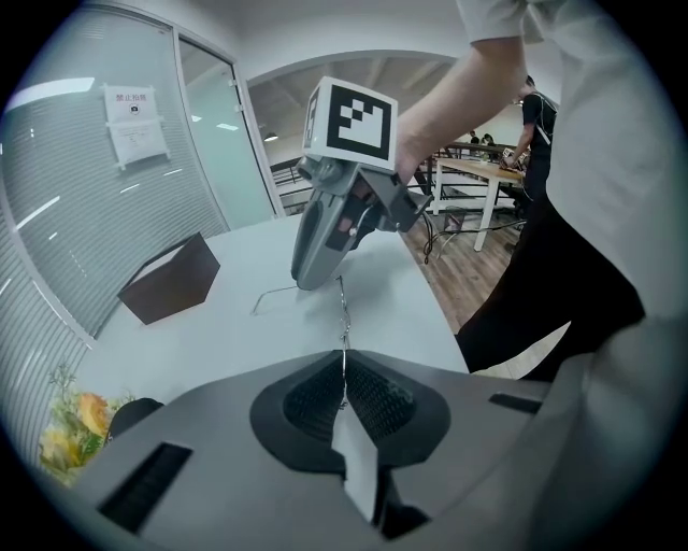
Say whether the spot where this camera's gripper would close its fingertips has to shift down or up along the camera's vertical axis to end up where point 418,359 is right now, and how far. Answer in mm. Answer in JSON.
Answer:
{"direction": "down", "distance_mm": 28}

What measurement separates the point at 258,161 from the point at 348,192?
2192 mm

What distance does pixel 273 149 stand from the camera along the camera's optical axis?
2620 millimetres

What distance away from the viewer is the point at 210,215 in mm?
899

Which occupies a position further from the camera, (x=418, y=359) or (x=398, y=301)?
(x=398, y=301)

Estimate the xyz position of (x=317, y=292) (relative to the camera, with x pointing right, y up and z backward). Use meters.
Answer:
(-0.035, -0.028, -0.224)

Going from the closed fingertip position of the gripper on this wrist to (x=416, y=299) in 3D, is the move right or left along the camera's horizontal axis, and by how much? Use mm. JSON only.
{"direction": "right", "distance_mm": 81}

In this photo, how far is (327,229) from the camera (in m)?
0.14

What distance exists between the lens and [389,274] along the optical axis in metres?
0.22

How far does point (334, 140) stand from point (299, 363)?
0.486 ft

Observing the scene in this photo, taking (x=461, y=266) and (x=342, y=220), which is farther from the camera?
(x=461, y=266)

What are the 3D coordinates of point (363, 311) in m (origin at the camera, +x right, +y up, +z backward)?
(0.025, -0.047, -0.186)

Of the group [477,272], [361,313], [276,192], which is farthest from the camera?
[276,192]

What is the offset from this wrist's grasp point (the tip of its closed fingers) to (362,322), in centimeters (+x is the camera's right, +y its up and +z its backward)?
(1.5, -0.3, -6.5)

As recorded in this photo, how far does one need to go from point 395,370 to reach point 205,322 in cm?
28.2

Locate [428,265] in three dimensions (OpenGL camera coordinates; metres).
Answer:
(0.731, 0.058, -1.280)

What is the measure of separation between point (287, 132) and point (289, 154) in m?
0.44

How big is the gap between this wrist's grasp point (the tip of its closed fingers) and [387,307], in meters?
0.09

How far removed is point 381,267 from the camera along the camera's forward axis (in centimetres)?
23.9

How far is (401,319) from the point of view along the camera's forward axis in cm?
16.8

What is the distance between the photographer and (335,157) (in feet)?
0.32

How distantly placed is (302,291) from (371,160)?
184 millimetres

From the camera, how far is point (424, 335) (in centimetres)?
14.9

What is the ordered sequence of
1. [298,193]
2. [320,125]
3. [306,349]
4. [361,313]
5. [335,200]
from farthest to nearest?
[298,193] > [361,313] > [306,349] > [335,200] > [320,125]

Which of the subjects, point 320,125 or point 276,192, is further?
point 276,192

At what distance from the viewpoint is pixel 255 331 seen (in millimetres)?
186

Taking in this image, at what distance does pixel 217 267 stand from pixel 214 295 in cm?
10.2
